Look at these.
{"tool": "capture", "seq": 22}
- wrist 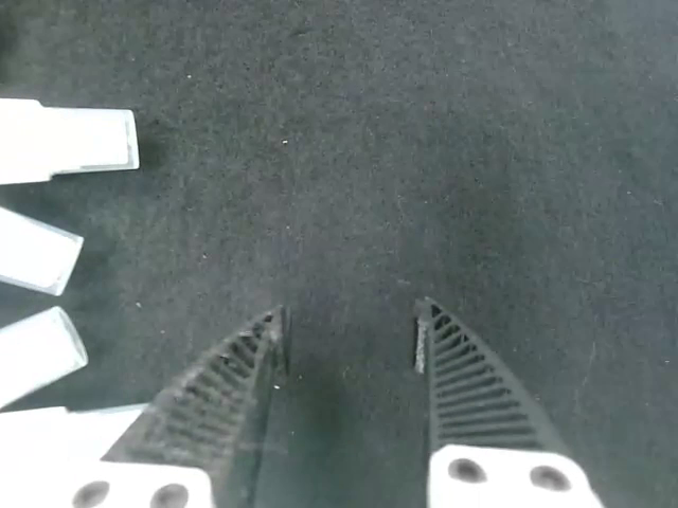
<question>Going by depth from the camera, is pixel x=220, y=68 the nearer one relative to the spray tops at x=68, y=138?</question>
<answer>no</answer>
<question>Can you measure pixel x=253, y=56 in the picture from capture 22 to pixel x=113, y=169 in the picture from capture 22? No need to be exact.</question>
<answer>about 6 centimetres</answer>
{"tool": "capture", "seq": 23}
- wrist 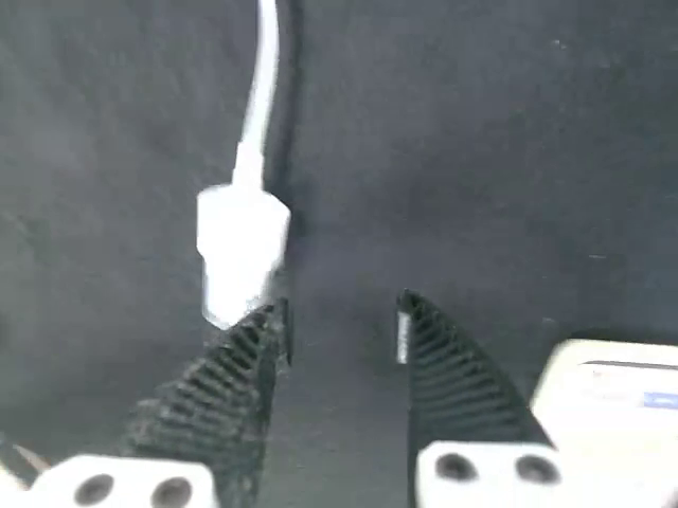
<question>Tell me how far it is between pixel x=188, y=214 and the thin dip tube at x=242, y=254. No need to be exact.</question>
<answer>about 2 centimetres</answer>
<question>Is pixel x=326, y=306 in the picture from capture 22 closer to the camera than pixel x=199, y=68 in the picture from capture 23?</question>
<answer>no</answer>
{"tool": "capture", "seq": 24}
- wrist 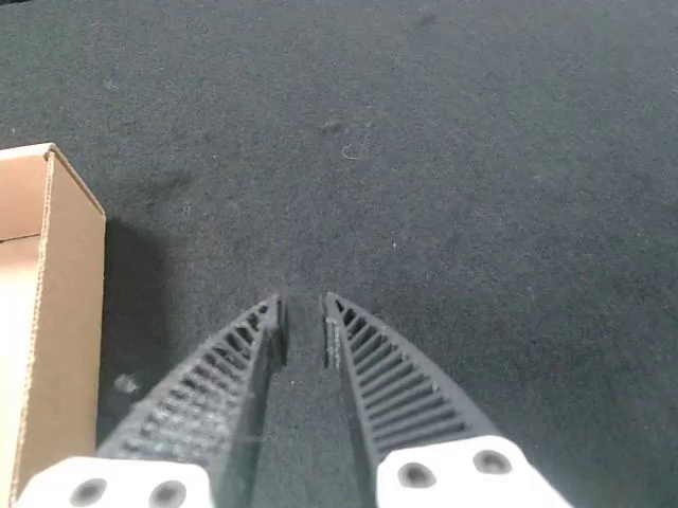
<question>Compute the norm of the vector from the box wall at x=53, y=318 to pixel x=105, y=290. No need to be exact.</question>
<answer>about 5 centimetres</answer>
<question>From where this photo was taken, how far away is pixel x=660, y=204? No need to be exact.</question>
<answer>about 22 centimetres</answer>
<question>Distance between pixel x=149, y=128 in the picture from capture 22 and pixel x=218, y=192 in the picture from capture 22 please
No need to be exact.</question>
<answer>about 3 centimetres</answer>
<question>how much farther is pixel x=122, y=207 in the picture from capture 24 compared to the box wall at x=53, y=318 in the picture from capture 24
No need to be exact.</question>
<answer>about 8 centimetres</answer>
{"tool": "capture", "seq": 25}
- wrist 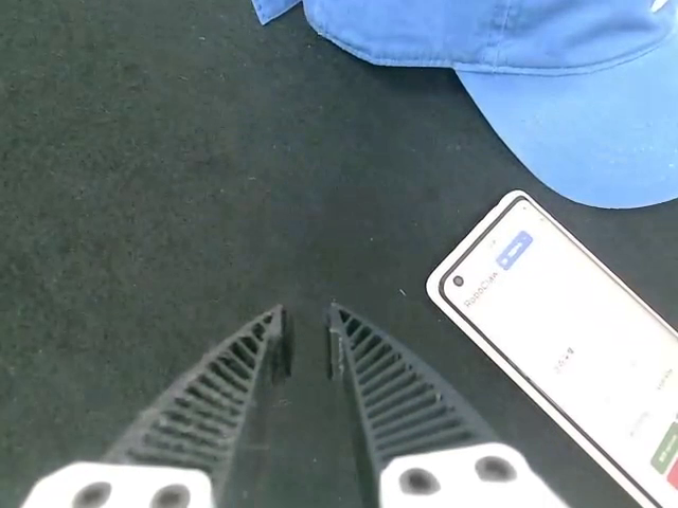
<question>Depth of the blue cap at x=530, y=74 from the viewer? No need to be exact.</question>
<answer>about 23 centimetres</answer>
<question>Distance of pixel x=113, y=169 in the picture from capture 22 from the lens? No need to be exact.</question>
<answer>about 15 centimetres</answer>
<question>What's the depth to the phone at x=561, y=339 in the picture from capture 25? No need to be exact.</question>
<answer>about 21 centimetres</answer>
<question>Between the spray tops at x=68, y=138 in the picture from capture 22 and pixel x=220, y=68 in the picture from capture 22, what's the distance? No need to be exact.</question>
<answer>about 6 centimetres</answer>
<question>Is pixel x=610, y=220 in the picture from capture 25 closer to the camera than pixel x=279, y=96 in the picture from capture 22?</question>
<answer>no</answer>
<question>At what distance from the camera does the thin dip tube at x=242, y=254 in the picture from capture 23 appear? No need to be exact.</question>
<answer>about 16 centimetres</answer>
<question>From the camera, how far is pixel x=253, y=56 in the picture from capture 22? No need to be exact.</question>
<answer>about 17 centimetres</answer>
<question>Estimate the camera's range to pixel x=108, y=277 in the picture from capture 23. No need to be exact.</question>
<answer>about 16 centimetres</answer>
